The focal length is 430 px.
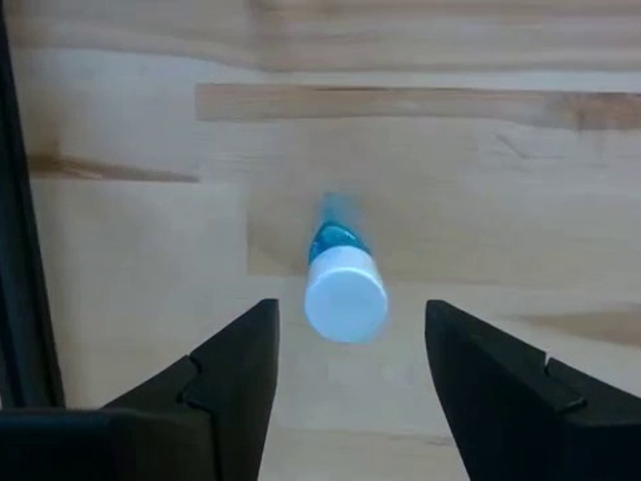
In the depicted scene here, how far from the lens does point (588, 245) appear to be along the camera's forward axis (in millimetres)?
201

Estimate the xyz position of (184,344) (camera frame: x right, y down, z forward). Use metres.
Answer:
(-0.070, 0.054, 0.222)

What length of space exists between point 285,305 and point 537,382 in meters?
0.159

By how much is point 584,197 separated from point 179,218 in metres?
0.185

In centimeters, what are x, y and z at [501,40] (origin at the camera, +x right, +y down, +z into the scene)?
(7.4, -8.2, 17.8)

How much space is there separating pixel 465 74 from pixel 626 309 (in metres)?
0.137

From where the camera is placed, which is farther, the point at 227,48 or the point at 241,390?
the point at 227,48

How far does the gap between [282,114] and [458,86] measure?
76 mm

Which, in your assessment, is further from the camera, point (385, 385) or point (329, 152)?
point (385, 385)

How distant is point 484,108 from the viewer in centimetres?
18.6

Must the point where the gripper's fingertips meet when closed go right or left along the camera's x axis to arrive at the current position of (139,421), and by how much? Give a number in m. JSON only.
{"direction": "left", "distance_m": 0.023}

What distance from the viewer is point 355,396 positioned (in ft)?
0.747

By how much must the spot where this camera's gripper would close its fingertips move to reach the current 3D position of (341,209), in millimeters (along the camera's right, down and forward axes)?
(2, -34, 90)

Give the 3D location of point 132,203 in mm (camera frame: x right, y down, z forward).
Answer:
(-89, -17, 201)

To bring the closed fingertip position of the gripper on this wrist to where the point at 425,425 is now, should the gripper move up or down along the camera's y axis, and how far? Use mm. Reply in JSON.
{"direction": "down", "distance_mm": 79}

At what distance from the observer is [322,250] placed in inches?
5.34

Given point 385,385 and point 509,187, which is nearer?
point 509,187

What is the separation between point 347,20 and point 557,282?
0.500 ft

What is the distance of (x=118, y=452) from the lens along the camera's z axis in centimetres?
3.5

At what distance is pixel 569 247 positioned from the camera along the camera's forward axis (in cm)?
20.2

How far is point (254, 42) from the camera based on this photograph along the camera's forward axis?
18.1cm

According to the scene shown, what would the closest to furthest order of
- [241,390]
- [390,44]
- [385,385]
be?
[241,390]
[390,44]
[385,385]

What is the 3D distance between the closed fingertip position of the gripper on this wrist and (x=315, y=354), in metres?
0.119

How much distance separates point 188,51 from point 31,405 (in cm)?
19.4

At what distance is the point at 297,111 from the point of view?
188 millimetres

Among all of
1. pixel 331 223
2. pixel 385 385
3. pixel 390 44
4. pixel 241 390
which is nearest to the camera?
pixel 241 390

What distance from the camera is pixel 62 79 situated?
18.6 centimetres
